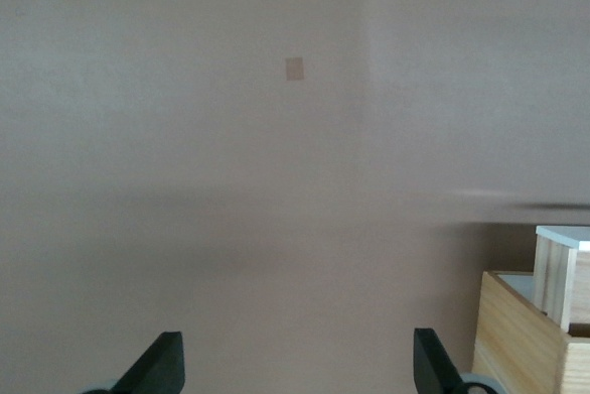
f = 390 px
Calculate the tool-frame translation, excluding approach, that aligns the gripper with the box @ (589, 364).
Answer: Right: 0.263 meters; down: 0.123 meters
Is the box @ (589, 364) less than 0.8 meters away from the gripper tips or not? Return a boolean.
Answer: True
